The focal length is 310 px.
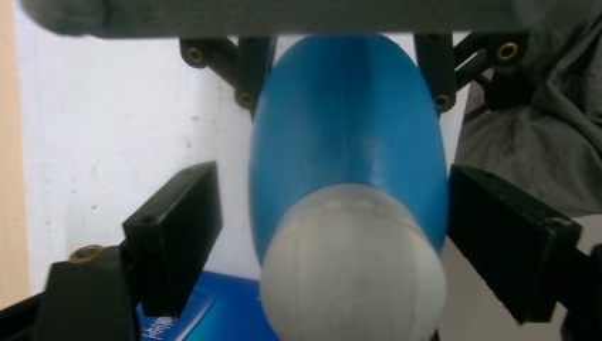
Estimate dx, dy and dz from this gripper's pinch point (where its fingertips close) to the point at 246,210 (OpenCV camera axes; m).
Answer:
(-0.073, 0.039, 0.244)

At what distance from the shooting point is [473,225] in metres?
0.101

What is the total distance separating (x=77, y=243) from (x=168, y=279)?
1.288 feet

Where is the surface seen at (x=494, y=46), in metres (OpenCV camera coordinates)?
(0.046, -0.029, 0.072)

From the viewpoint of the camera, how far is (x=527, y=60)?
0.448 m

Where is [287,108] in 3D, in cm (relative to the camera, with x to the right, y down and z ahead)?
(-0.3, -1.3, 6.3)

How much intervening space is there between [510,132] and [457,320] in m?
0.851

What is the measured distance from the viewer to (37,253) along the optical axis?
0.395 m

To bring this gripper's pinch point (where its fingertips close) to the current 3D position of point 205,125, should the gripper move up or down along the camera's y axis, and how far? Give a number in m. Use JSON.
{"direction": "up", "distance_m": 0.058}

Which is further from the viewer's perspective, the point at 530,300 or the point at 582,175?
the point at 582,175

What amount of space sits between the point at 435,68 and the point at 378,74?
0.082ft

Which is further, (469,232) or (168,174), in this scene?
(168,174)

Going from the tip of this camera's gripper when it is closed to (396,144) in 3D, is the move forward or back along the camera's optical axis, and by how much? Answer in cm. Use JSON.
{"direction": "back", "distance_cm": 5.4}

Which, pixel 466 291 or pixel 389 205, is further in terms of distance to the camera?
pixel 466 291

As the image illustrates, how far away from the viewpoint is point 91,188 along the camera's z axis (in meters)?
0.371

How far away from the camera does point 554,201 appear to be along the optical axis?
411 millimetres

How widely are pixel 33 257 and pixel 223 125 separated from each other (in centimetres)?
31.3

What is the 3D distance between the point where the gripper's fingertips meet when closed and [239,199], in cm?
25.7

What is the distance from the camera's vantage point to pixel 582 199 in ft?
1.312

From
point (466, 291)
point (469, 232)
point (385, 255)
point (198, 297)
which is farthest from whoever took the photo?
point (466, 291)

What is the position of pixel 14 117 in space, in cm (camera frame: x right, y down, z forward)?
(-34.4, -6.4, 36.8)

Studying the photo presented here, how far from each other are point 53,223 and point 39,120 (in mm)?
129

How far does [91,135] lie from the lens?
359 mm

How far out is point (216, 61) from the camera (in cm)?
8.8

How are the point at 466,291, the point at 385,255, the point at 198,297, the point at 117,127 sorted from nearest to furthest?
1. the point at 385,255
2. the point at 198,297
3. the point at 117,127
4. the point at 466,291

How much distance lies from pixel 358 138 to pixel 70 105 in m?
0.413

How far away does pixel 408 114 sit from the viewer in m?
0.062
